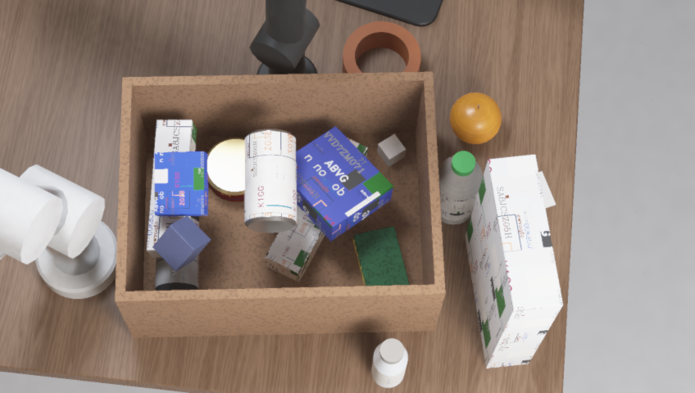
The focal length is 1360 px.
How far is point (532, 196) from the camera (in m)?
1.59
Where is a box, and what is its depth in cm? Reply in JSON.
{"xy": [181, 183], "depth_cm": 173.6}
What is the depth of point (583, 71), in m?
2.81
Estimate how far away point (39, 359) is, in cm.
179.1
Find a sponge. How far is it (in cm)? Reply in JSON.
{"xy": [380, 258], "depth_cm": 182.0}
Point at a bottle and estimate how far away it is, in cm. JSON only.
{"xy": [389, 363], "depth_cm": 169.0}
